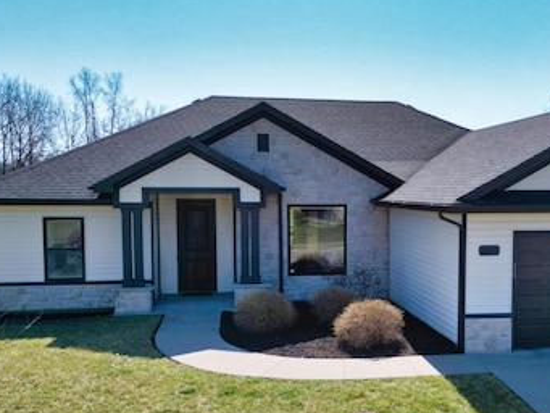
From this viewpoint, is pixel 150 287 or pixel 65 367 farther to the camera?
pixel 150 287

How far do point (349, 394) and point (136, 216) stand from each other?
8.38 meters

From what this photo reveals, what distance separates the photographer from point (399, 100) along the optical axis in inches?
908

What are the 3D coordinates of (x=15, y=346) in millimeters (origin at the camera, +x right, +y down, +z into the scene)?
(-4810, 2652, 12086)

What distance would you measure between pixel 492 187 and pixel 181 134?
1069 cm

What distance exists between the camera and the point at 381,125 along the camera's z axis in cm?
2024

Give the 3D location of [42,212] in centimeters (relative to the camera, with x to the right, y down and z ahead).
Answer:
(-557, 18, 1584)

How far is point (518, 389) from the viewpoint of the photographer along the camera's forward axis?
27.3ft

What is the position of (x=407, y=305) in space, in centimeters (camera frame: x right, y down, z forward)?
(317, 238, 1415)

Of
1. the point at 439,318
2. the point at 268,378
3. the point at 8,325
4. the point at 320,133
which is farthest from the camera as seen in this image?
the point at 320,133

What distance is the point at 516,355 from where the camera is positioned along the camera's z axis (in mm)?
10105

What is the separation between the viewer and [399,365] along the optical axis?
385 inches

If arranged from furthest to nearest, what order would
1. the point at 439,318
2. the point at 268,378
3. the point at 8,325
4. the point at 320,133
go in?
the point at 320,133 > the point at 8,325 > the point at 439,318 > the point at 268,378

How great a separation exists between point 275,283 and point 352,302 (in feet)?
10.7

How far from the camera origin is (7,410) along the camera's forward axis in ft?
27.8

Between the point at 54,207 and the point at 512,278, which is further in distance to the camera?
the point at 54,207

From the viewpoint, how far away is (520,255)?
10.5m

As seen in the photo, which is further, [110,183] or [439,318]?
[110,183]

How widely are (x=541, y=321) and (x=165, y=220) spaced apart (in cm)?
1004

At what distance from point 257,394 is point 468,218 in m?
4.74

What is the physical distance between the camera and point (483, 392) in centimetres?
822

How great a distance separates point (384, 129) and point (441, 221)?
8611mm

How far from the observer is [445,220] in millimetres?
11235
